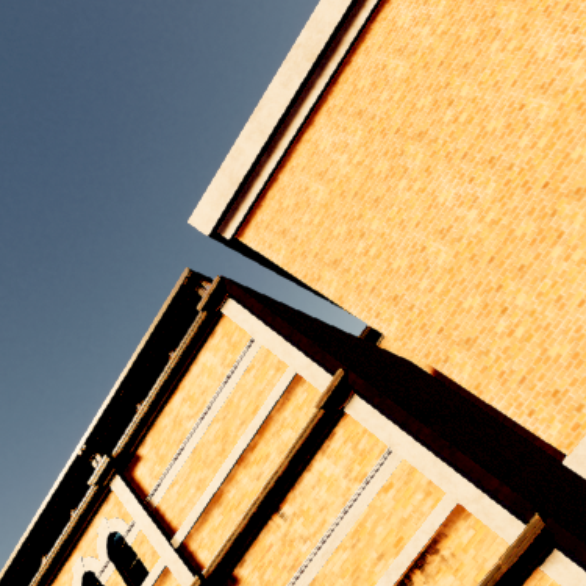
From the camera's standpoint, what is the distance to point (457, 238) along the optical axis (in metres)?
7.53

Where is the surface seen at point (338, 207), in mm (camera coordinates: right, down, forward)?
(680, -1399, 8470)

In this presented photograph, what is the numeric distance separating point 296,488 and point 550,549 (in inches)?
128

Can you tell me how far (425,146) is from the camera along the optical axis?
317 inches

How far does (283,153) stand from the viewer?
912 cm

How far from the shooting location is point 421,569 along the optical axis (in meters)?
6.67

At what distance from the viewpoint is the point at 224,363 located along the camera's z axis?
8.69 metres

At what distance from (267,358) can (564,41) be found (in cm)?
612

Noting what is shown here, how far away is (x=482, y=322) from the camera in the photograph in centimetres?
713

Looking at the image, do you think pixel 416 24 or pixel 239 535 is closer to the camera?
pixel 239 535

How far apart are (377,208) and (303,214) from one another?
1.26 metres

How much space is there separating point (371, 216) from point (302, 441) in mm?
3647

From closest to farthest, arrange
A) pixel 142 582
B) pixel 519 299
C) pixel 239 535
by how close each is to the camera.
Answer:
1. pixel 519 299
2. pixel 239 535
3. pixel 142 582

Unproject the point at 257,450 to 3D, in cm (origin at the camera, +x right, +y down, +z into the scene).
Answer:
(-62, 257, 803)

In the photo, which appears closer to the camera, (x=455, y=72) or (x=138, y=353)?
(x=455, y=72)

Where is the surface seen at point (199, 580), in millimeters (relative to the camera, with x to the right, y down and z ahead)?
(-1494, 4520, 7577)

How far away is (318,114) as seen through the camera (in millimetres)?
9068

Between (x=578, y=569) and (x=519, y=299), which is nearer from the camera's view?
(x=578, y=569)

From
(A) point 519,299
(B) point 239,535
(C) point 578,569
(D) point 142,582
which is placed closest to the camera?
(C) point 578,569

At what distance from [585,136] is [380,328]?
356cm

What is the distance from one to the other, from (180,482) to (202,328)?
2.74 meters

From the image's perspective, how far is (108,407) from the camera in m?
9.21

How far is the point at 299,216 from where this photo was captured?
28.7 feet
